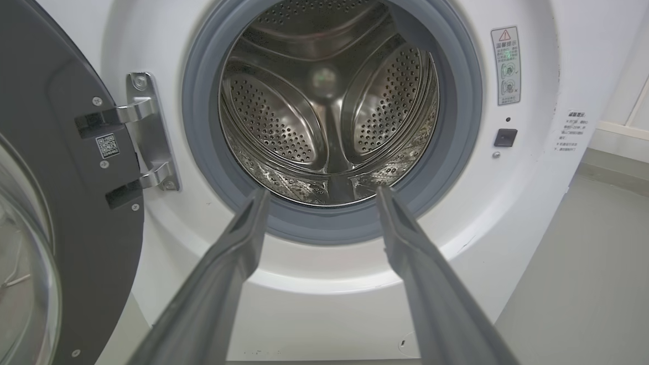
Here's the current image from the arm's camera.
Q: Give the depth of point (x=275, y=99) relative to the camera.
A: Roughly 681 millimeters
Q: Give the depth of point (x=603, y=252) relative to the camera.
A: Roughly 819 millimeters
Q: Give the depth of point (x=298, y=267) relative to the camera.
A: Roughly 424 millimeters
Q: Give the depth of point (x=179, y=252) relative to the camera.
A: Roughly 380 millimeters
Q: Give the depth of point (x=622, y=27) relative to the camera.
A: Roughly 243 millimeters
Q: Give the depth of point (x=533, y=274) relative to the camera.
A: Roughly 748 millimeters
